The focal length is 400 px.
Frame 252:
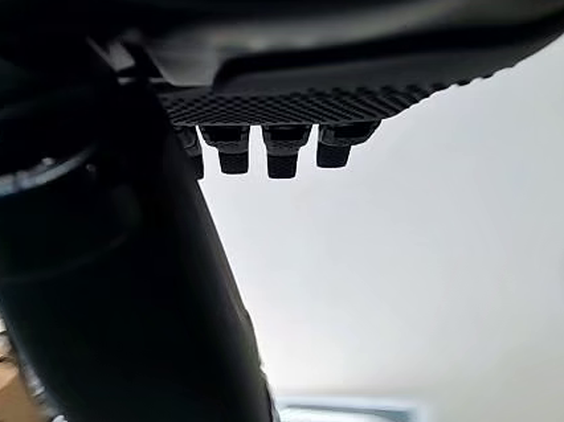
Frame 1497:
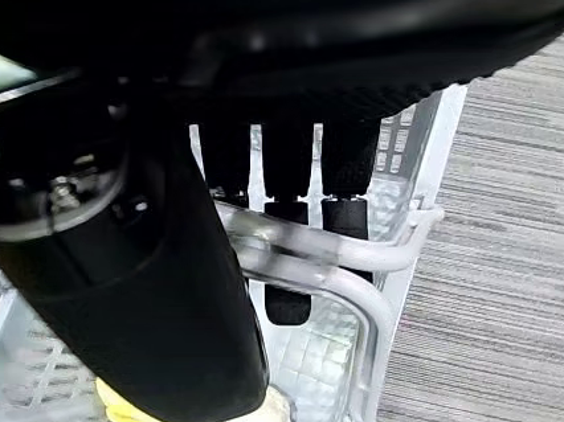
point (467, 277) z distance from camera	70.4 centimetres
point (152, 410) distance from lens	8.3 centimetres
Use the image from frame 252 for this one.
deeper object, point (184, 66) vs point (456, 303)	Point (456, 303)
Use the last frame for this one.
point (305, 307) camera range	13.6 centimetres
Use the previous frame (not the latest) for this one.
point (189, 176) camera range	6.6 centimetres
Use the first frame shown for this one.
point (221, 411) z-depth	6.4 centimetres
